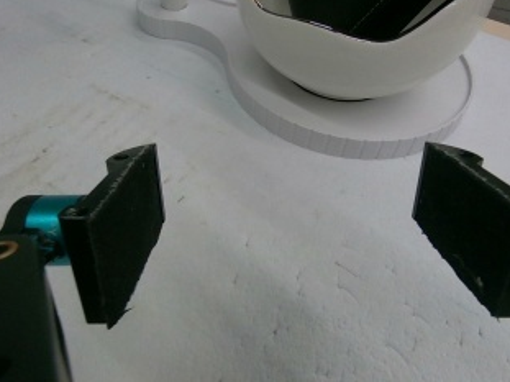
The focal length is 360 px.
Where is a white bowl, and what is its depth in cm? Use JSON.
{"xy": [356, 45], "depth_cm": 15.5}
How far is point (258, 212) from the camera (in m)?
0.18
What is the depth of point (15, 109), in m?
0.22
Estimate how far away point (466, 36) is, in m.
0.17
